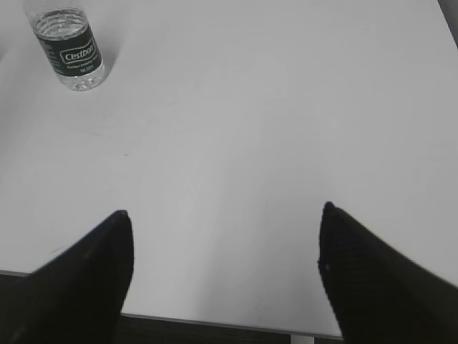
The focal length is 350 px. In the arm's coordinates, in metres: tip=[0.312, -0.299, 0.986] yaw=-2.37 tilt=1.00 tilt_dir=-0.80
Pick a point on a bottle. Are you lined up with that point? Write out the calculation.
Bottle: pixel (68, 43)
Where the gripper would land if lowered straight down: (220, 327)
Gap right in the image ≈ -0.172 m
Gap up in the image ≈ 0.283 m
Image right, in the arm's axes = (cos(yaw), sin(yaw)) = (cos(-2.37), sin(-2.37)) = (-0.717, -0.697)
Image up, in the arm's axes = (-sin(yaw), cos(yaw)) = (0.697, -0.717)
Move = gap right * image right + gap up * image up = -0.172 * (-0.717, -0.697) + 0.283 * (0.697, -0.717) = (0.321, -0.083) m
Goal = tip + move = (0.312, -0.299) + (0.321, -0.083) = (0.633, -0.382) m
Distance to move = sqrt(0.321^2 + (-0.083)^2) = 0.332 m
Lined up (within 0.02 m)? 0.332 >= 0.02, so no
